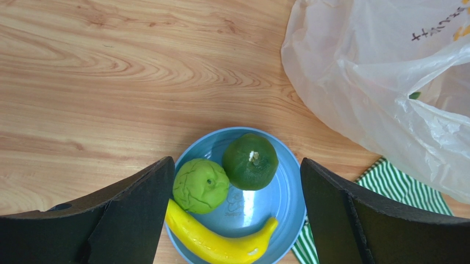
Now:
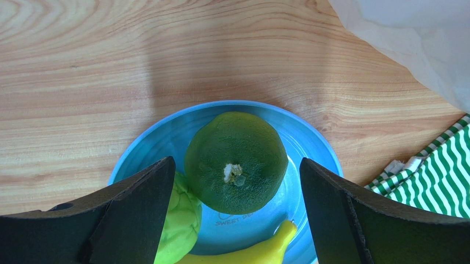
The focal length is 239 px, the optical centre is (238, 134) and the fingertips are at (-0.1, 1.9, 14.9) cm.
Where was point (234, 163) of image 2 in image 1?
[255, 151]
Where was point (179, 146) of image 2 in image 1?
[214, 154]
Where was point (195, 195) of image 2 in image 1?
[227, 173]
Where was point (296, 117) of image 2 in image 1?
[283, 144]
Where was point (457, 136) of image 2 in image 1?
[370, 173]
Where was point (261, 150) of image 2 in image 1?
[268, 149]
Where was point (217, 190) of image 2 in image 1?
[244, 165]
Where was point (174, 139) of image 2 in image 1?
[213, 149]
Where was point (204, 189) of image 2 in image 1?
[237, 164]
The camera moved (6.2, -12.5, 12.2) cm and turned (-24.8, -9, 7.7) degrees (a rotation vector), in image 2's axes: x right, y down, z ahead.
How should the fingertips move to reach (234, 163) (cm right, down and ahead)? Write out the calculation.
Same point in image 1: (255, 151)
Lens distortion: small
Corrected for the turn = (255, 151) rotated by (24.8, 9, -7.7) degrees = (291, 37)
Parallax in y = 37 - 163 = -126 px
Pixels from centre = 37 - 134 = -97 px
Depth = (focal length * move down - pixels from centre * move ahead) / parallax = (239 * (-12.5) - (-97) * 12.2) / (-126) = (-2987.5 - (-1183.4)) / (-126) = -1804.1 / (-126) = 14.3 cm
Right of the camera = (x - centre x) * depth / focal length = (234 - 238) * 14.3 / 239 = -0.2 cm
Down from the camera = (y - centre y) * depth / focal length = (163 - 134) * 14.3 / 239 = 1.7 cm
From the fingertips = (right, down, depth) - fingertips = (-0.2, 1.7, 14.3) - (-0.1, 1.9, 14.9) = (-0.1, -0.2, -0.6) cm
Between the fingers? yes
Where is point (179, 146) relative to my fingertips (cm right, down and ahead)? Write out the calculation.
Same point in image 1: (214, 154)
Lens distortion: small
Corrected for the turn = (214, 154) rotated by (24.8, 9, -7.7) degrees = (248, 48)
Parallax in y = 48 - 146 = -98 px
Pixels from centre = 48 - 134 = -86 px
Depth = (focal length * move down - pixels from centre * move ahead) / parallax = (239 * (-12.5) - (-86) * 12.2) / (-98) = (-2987.5 - (-1049.2)) / (-98) = -1938.3 / (-98) = 19.8 cm
Right of the camera = (x - centre x) * depth / focal length = (179 - 238) * 19.8 / 239 = -4.9 cm
Down from the camera = (y - centre y) * depth / focal length = (146 - 134) * 19.8 / 239 = 1.0 cm
From the fingertips = (right, down, depth) - fingertips = (-4.9, 1.0, 19.8) - (-0.1, 1.9, 14.9) = (-4.8, -0.9, 4.9) cm
Between the fingers? no
